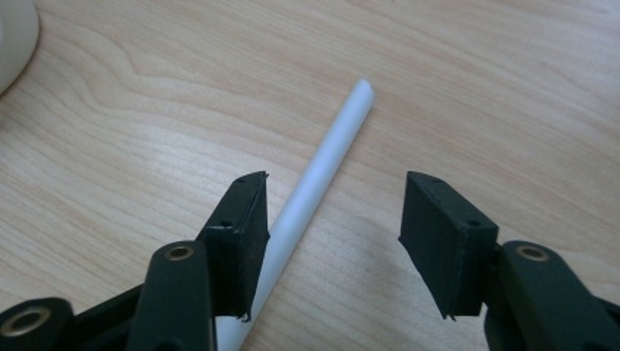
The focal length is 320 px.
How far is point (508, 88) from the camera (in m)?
0.159
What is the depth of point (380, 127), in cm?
15.1
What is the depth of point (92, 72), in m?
0.171
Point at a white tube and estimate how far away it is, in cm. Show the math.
Pixel: (290, 225)
Endpoints: (283, 209), (307, 223)
Span in pixels = sqrt((307 - 283)^2 + (223 - 209)^2) = 28 px
Real span: about 1.1 cm
Depth = focal length * real span / span in pixels = 320 * 1.1 / 28 = 12.6 cm
